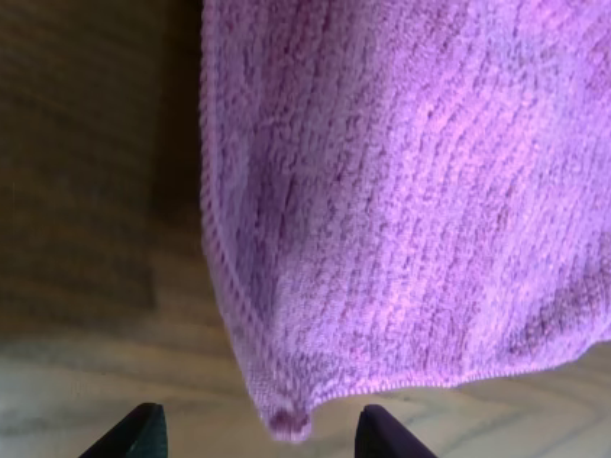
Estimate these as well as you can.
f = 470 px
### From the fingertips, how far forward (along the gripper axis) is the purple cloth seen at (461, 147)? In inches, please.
2

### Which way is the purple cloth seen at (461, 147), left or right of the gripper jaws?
right

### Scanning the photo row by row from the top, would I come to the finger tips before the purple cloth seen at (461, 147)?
no

